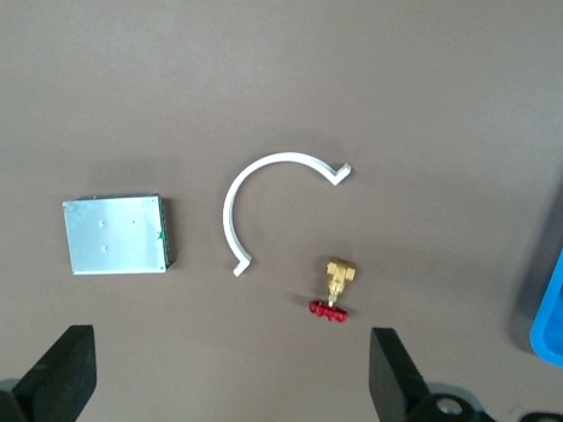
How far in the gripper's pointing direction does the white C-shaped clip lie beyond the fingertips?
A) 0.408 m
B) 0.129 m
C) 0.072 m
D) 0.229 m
A)
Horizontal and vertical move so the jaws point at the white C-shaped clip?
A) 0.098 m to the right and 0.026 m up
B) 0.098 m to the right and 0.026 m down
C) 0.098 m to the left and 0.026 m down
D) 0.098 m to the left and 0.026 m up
A)
